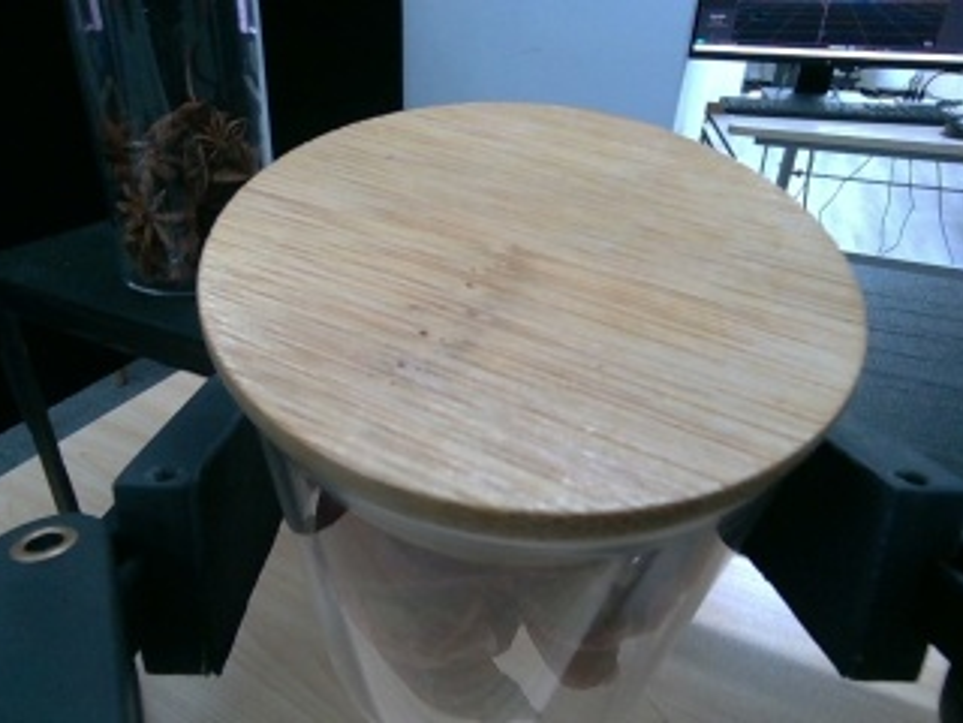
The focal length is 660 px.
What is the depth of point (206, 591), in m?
0.07
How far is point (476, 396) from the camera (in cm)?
5.8
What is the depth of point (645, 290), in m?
0.07
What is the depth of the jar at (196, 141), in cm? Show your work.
Real size ≈ 5.7 cm
Opposite edges: (101, 149), (266, 136)
Size in the image = sqrt((266 - 101)^2 + (149 - 136)^2) = 166 px
Depth = focal length * real size / size in the image = 660 * 5.7 / 166 = 22.7 cm
